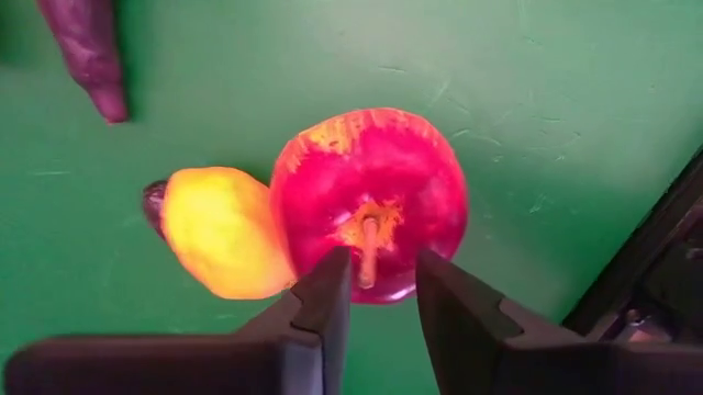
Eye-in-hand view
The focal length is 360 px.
(1) The red apple at 369,191: how wide?
Solution: 0.064 meters
(2) camera to the red apple at 369,191 distance pls
Solution: 0.112 meters
